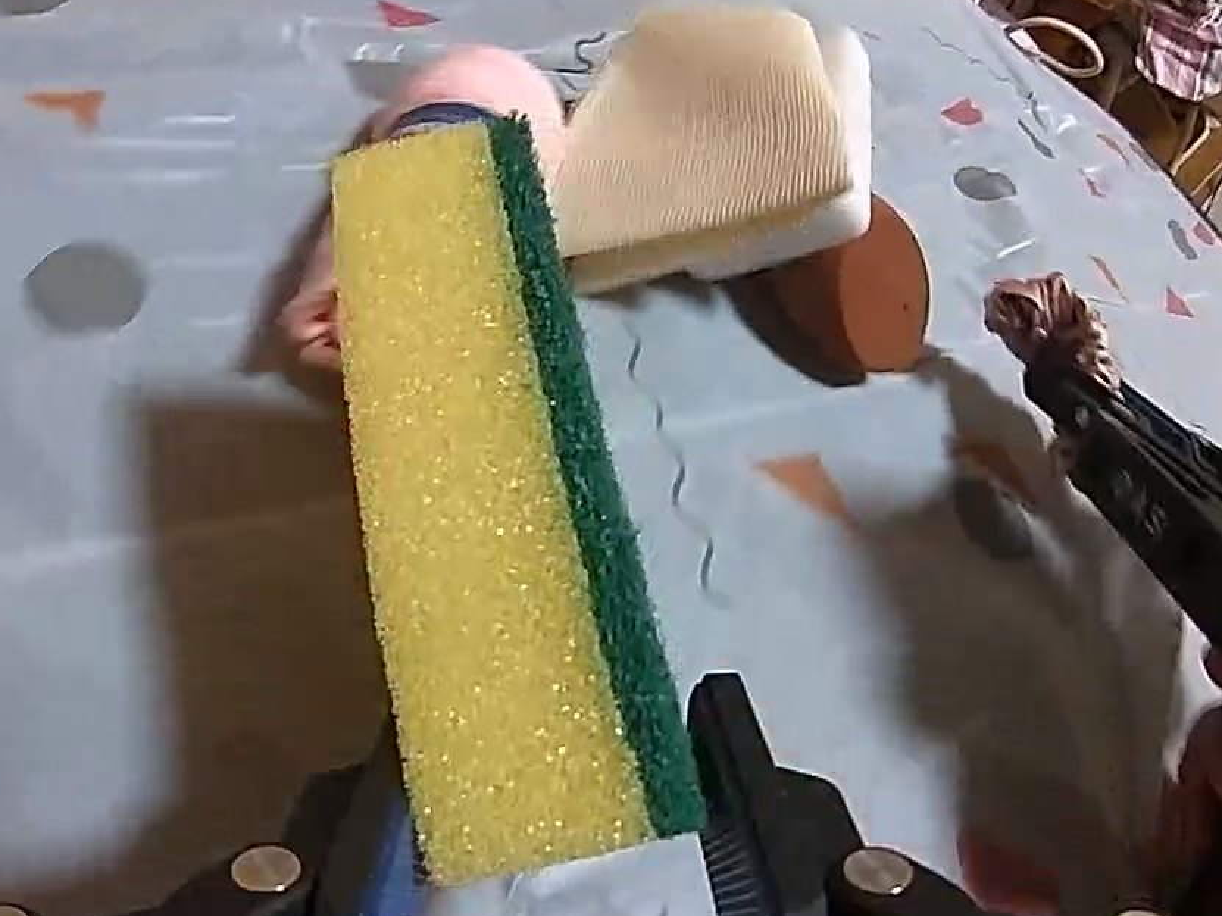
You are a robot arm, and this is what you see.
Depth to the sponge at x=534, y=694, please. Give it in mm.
93 millimeters

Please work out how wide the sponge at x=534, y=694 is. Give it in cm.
2.9 centimeters

